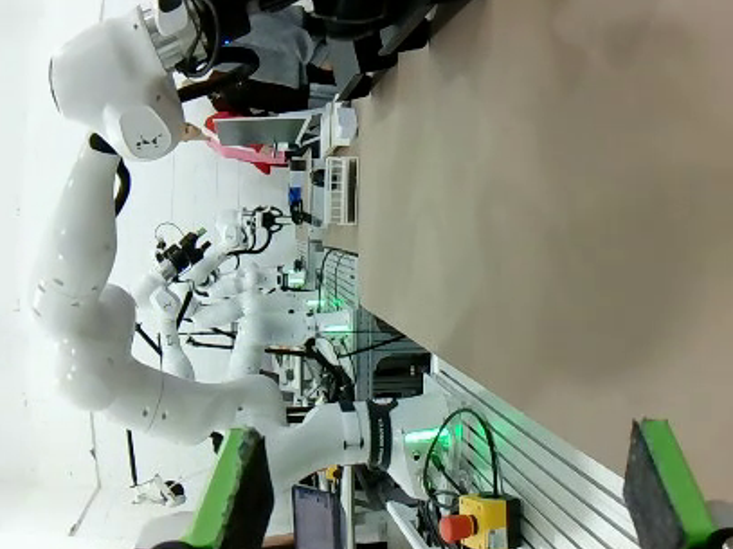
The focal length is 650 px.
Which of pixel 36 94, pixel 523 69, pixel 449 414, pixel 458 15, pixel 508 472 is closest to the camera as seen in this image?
pixel 523 69

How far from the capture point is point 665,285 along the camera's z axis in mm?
336

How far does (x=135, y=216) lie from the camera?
501.8 cm

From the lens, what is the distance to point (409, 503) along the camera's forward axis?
1.32 metres

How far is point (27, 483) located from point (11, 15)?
384.7 cm

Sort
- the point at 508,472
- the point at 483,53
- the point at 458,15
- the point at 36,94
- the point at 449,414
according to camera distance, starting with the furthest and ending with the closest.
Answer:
the point at 36,94 → the point at 449,414 → the point at 508,472 → the point at 458,15 → the point at 483,53

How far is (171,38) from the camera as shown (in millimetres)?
625

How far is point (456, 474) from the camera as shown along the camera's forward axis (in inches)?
41.98

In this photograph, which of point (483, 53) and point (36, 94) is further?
point (36, 94)

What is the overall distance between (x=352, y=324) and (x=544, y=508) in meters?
1.50

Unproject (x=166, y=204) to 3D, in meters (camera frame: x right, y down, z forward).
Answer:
(-1.617, -0.557, 5.076)

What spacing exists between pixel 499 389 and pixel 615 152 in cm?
26.4

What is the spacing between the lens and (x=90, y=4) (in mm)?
4837

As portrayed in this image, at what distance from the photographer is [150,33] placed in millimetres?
624

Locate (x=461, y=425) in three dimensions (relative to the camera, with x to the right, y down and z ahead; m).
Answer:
(0.158, 0.255, 1.068)

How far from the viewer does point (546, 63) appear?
18.93 inches

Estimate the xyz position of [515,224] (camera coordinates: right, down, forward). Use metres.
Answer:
(0.128, -0.043, 0.547)

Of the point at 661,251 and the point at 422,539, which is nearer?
the point at 661,251

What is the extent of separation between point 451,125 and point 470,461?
22.30 inches

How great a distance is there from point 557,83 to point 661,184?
0.519 feet

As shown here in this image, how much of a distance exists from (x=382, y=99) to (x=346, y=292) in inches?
54.20

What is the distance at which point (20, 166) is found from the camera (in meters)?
4.68

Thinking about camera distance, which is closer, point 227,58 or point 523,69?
point 523,69
